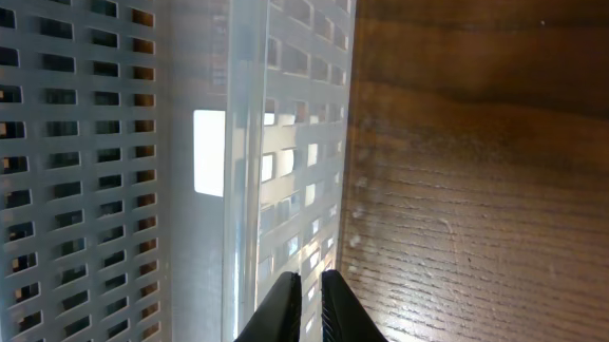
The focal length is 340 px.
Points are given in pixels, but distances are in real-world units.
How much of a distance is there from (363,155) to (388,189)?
1.8 cm

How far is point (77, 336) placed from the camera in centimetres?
16.2

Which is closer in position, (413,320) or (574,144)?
(574,144)

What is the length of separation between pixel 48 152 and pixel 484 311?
0.632 feet

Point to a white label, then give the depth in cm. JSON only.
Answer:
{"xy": [208, 151], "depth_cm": 17.9}

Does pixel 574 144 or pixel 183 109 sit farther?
pixel 183 109

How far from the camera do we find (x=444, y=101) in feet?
0.439

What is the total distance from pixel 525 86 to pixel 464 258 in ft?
0.228

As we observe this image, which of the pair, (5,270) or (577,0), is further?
(5,270)

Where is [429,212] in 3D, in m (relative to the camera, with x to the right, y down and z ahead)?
(0.052, 0.017, 0.142)

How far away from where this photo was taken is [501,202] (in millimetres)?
131

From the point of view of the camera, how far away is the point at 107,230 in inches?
6.68

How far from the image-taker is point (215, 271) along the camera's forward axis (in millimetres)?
197

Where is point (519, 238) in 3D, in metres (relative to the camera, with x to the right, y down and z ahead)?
(0.082, 0.026, 0.130)

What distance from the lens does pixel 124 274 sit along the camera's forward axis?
18.1 centimetres

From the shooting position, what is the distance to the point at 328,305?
7.6cm

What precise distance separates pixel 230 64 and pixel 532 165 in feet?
0.451

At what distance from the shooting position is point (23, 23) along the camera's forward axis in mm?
130
